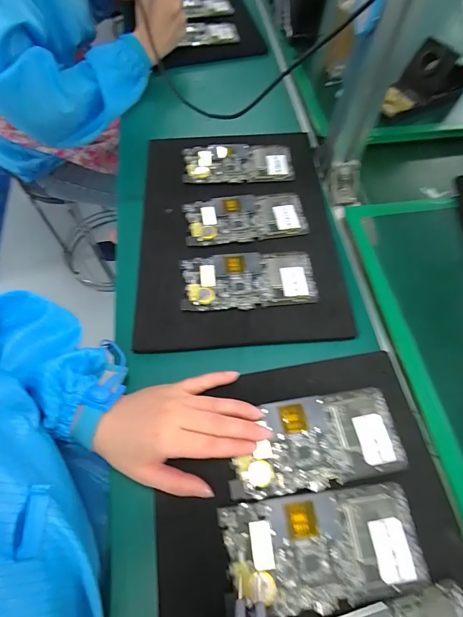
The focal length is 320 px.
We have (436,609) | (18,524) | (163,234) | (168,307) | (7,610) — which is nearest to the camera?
(7,610)

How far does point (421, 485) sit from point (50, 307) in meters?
0.393

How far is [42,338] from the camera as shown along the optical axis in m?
0.333

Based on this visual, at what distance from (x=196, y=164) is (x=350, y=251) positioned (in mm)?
246

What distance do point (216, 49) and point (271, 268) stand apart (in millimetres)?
499

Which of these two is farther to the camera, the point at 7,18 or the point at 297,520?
the point at 7,18

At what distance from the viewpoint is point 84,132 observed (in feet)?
1.778

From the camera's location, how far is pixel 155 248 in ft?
1.348

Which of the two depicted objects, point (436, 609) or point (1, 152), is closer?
point (436, 609)

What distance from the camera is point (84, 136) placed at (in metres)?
0.550

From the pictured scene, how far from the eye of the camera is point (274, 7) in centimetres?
62.1

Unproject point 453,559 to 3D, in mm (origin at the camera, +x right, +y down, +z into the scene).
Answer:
(178, 202, 261)

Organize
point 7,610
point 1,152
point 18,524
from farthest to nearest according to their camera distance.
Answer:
1. point 1,152
2. point 18,524
3. point 7,610

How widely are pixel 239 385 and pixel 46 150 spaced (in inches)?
26.02

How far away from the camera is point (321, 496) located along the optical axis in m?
0.270

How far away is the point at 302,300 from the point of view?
1.228 feet

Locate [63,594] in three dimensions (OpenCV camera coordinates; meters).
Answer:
(-0.111, 0.188, 0.213)

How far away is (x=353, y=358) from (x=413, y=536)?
0.503ft

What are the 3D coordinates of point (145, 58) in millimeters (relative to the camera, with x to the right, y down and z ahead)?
(-145, -423, 548)

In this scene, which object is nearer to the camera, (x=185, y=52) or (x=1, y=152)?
(x=185, y=52)

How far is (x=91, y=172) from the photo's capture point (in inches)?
28.11

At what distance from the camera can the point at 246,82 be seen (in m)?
0.632

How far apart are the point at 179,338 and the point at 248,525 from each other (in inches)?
7.27
